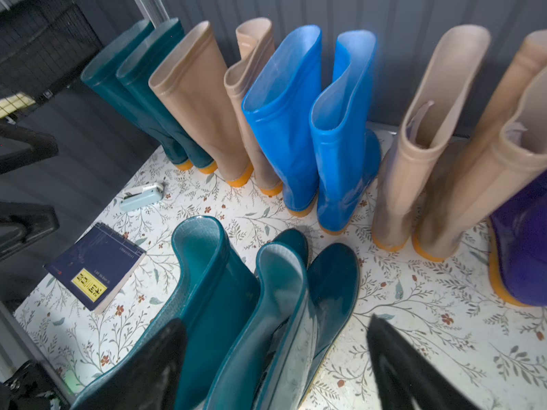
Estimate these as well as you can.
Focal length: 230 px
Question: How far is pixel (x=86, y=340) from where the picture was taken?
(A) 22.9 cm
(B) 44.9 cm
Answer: (B) 44.9 cm

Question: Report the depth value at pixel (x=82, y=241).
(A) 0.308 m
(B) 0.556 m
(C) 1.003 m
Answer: (B) 0.556 m

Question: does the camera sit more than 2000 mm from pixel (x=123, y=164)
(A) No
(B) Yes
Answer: (A) No

